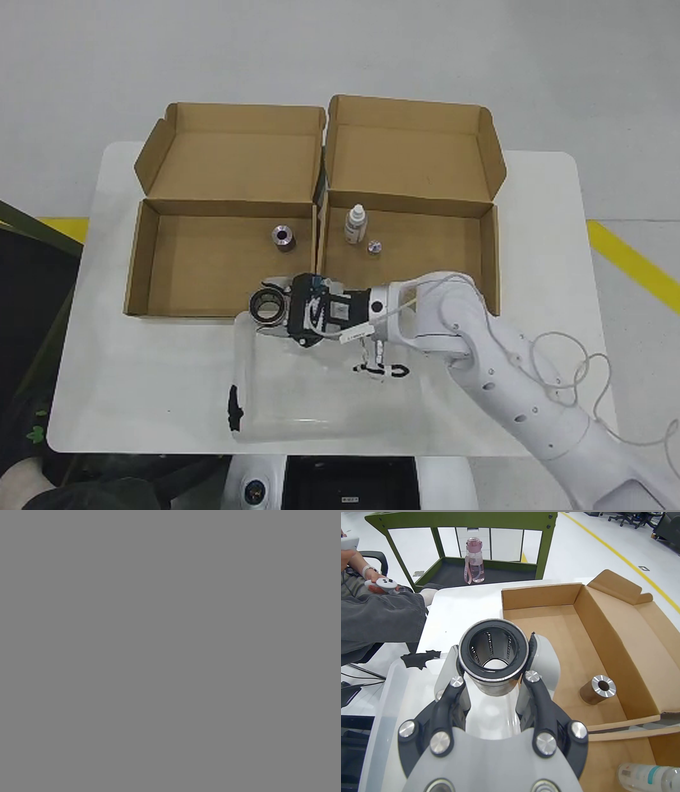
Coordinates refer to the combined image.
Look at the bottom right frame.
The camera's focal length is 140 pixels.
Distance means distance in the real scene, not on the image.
Now find how far the point at x=535, y=672 is from the point at x=637, y=587. Round it.
Answer:
49 cm
Now find how far the green cart at x=462, y=519 is from the point at x=584, y=676. Round it.
Answer:
59 cm
Now find how far the point at x=497, y=565 is from the metal bushing at x=597, y=689. Round it.
Answer:
87 cm
Now find how far the point at x=451, y=692 is from the point at x=598, y=649. Round it.
Answer:
34 cm
Which is nearest the camera out of the green cart at x=462, y=519 and the point at x=598, y=649?
Answer:
the point at x=598, y=649
I need to know: is the metal bushing at x=597, y=689 over 40 cm from the camera? Write 1 for yes and 0 for no.
Answer:
0
Camera distance of the point at x=451, y=692? Round it.
Answer:
8 cm
